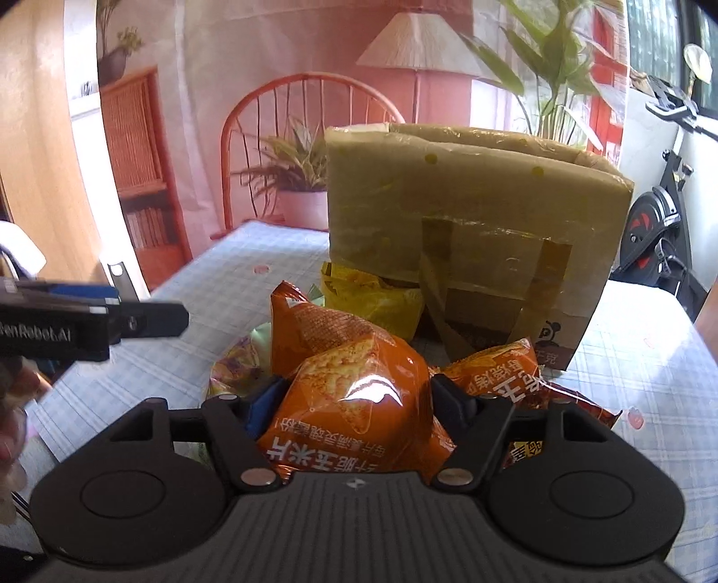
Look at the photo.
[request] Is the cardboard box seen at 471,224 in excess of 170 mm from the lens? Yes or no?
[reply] yes
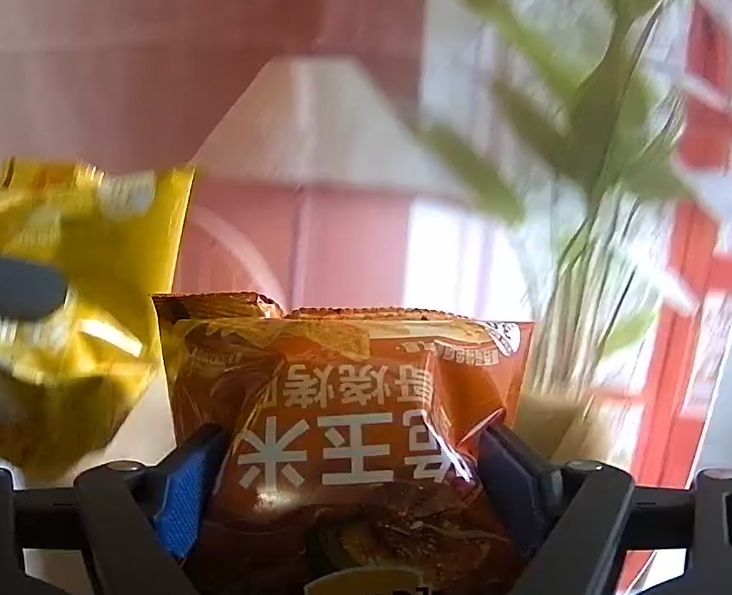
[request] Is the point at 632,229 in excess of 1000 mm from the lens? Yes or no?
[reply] no
